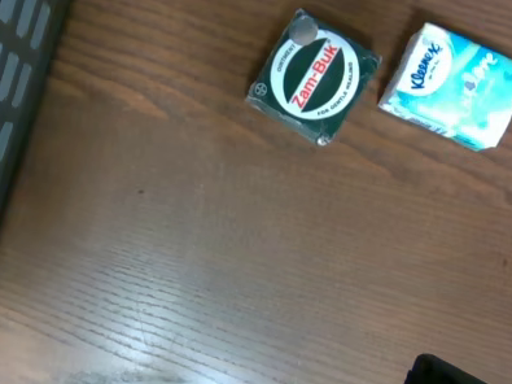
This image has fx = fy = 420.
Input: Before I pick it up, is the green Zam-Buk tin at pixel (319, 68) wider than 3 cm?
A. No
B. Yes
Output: B. Yes
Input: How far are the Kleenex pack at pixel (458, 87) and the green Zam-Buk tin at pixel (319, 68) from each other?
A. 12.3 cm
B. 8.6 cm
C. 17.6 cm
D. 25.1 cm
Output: B. 8.6 cm
